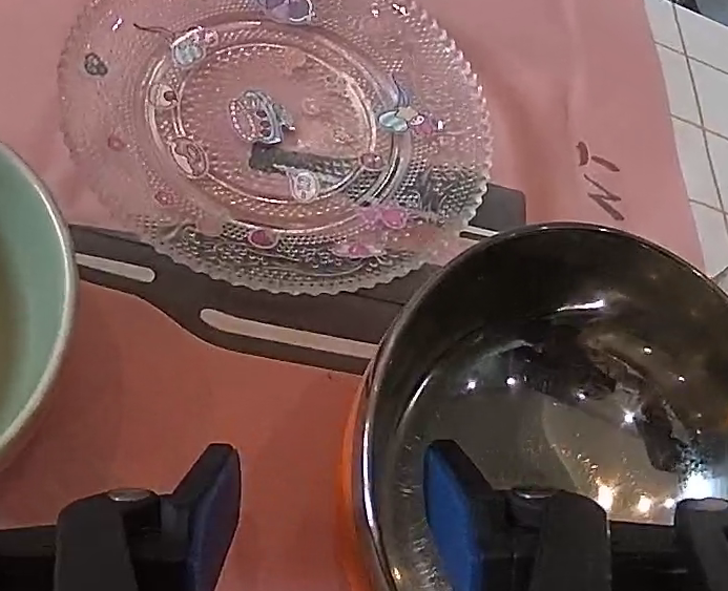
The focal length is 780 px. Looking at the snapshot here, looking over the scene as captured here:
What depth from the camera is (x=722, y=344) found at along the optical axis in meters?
0.189

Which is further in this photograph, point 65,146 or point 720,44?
point 720,44

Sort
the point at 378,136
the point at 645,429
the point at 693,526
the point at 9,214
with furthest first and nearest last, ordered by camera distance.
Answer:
the point at 378,136
the point at 645,429
the point at 9,214
the point at 693,526

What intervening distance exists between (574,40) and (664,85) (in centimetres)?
5.1

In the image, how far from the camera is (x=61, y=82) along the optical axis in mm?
239

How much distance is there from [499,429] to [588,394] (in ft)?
0.089

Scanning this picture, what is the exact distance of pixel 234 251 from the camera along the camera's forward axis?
23.5cm

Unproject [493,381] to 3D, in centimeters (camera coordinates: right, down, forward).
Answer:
(3.2, 2.1, 19.0)

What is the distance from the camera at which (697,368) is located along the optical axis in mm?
193

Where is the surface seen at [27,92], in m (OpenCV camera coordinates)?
(-0.112, -0.067, 0.238)

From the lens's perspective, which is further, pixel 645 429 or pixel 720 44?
pixel 720 44

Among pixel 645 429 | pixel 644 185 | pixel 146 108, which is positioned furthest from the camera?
pixel 644 185

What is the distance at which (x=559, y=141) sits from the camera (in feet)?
0.997

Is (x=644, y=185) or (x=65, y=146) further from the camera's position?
(x=644, y=185)

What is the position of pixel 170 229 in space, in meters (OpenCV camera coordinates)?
(-0.058, -0.020, 0.232)

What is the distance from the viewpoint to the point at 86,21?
0.245m

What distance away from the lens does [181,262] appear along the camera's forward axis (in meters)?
0.229

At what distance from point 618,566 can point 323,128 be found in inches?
7.93

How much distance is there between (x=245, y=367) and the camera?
0.727ft

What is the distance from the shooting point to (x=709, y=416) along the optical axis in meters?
0.191

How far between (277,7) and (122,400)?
0.158 meters

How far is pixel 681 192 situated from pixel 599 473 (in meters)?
0.170

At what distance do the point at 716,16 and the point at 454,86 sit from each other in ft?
3.677
